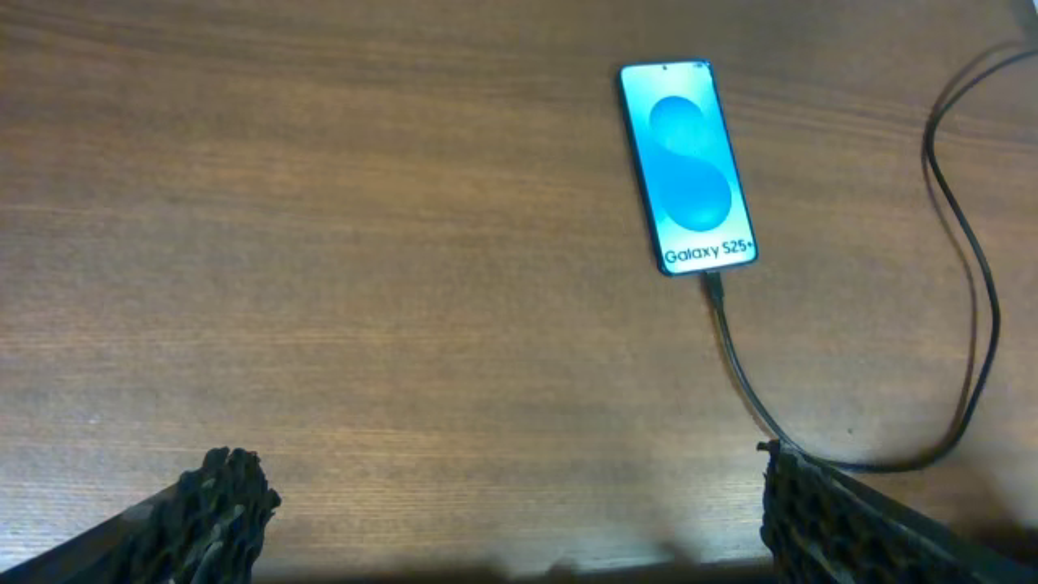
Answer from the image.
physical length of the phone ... 15.7 centimeters
